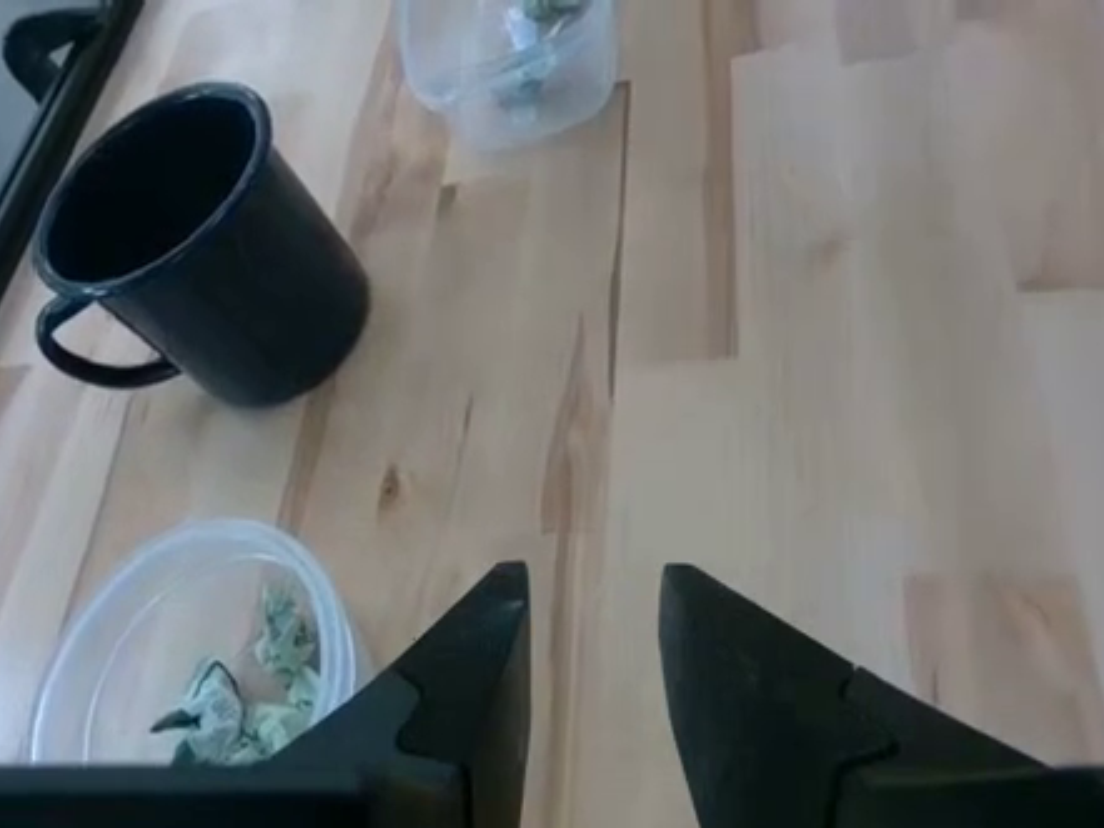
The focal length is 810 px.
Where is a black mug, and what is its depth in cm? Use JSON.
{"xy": [168, 186], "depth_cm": 33.2}
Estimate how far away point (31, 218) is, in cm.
47.5
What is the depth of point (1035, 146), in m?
0.28
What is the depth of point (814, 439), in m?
0.26
